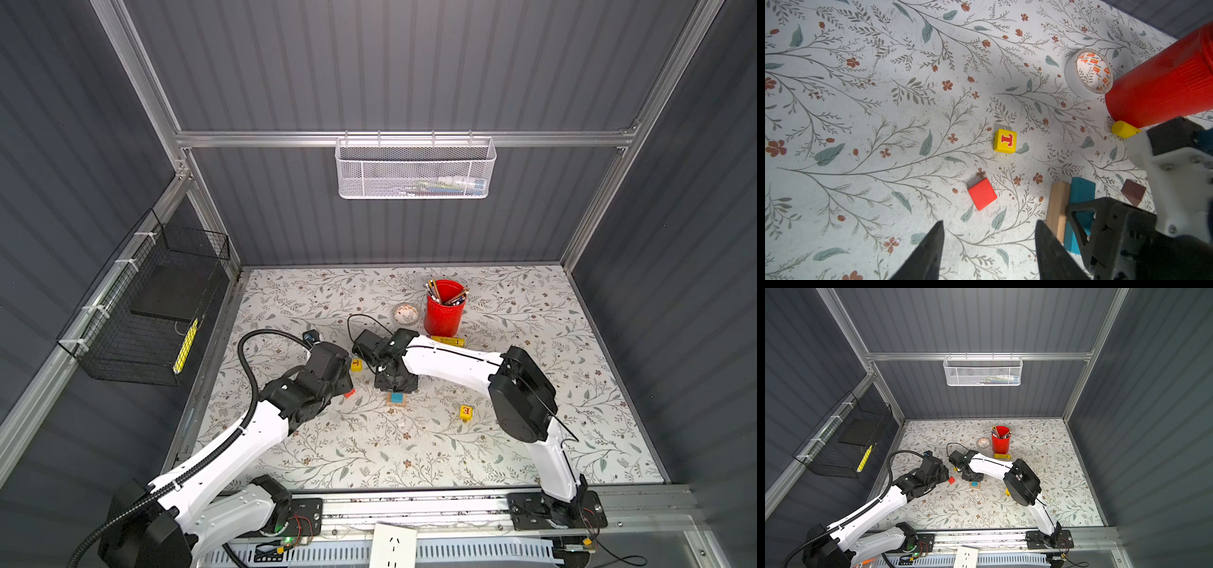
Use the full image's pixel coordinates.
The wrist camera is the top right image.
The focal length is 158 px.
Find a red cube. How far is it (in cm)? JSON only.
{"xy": [982, 193], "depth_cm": 21.1}
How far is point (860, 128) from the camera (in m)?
0.204
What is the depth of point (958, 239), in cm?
20.6
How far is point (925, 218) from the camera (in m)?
0.202
